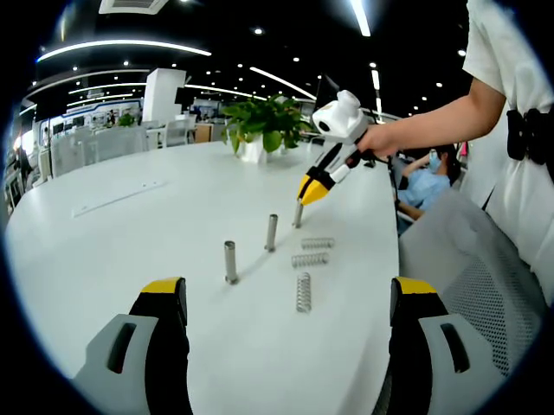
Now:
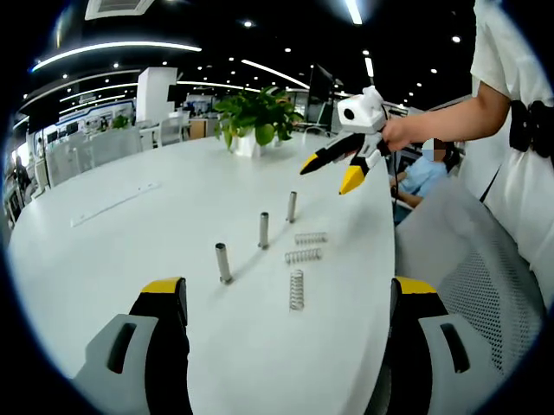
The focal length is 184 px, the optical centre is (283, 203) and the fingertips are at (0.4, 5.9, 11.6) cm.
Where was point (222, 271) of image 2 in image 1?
[228, 270]
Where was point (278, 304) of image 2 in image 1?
[284, 306]
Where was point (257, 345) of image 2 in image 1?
[262, 346]
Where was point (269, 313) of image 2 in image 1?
[275, 314]
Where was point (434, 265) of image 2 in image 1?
[437, 274]
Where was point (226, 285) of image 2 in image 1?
[231, 285]
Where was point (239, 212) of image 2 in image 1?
[245, 214]
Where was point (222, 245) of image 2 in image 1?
[231, 243]
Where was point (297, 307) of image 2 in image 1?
[304, 309]
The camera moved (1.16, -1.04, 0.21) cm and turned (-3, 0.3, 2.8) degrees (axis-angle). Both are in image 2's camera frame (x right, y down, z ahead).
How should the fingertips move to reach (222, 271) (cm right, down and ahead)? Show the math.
Same point in image 1: (228, 270)
Lens distortion: small
Corrected for the turn = (228, 270) rotated by (3, -0.3, -2.8) degrees = (231, 262)
Parallax in x = 231 - 222 = 9 px, too small to triangulate
Depth by eye ~ 19.3 cm
Right of the camera ~ -7.1 cm
Down from the camera ~ 7.9 cm
Offset = (right, down, depth) - fingertips = (-7.1, 7.9, 19.3) - (0.4, 5.9, 11.6) = (-7.5, 2.0, 7.7) cm
Between the fingers? no
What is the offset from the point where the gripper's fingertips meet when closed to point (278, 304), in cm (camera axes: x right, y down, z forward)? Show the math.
Same point in image 1: (284, 306)
Lens distortion: too large to triangulate
Depth by eye ~ 18.7 cm
Right of the camera ~ -0.6 cm
Down from the camera ~ 11.7 cm
Offset = (right, down, depth) - fingertips = (-0.6, 11.7, 18.7) - (0.4, 5.9, 11.6) = (-1.0, 5.8, 7.1) cm
Between the fingers? no
